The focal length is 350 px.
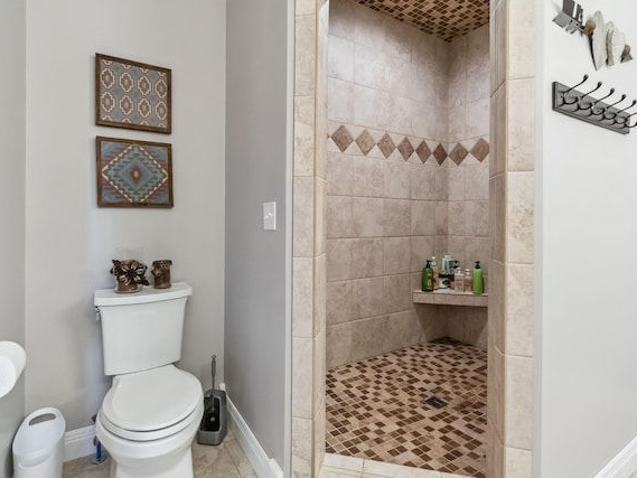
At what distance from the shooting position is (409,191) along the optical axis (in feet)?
10.1

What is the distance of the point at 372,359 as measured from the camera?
2882mm

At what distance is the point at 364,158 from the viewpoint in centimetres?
280

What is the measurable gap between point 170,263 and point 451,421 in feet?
5.96

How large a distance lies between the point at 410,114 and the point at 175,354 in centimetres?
262

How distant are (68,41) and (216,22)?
2.63 feet

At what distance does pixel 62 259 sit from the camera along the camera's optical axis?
175cm

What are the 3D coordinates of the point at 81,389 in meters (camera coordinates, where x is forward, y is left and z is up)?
(1.81, 1.23, -0.78)

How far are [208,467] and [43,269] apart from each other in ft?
4.14

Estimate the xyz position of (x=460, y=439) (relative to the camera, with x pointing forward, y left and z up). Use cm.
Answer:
(180, -74, -104)

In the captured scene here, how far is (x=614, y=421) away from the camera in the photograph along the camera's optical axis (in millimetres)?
1483

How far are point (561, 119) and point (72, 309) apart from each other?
2.31 m

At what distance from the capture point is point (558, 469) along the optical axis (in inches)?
48.3

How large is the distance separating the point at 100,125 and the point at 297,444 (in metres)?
1.82

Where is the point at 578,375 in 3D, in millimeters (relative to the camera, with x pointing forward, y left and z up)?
(1291, -967, -508)

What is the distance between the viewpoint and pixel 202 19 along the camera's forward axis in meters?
2.07

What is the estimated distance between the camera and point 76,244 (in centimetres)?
178

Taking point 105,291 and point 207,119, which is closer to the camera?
point 105,291

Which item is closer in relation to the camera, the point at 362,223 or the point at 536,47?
the point at 536,47

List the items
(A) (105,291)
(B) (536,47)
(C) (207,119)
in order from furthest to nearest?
(C) (207,119)
(A) (105,291)
(B) (536,47)

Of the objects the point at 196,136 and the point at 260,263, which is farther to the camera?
the point at 196,136

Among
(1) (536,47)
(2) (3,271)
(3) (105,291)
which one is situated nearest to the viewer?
(1) (536,47)

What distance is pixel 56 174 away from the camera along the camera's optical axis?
1.73 m
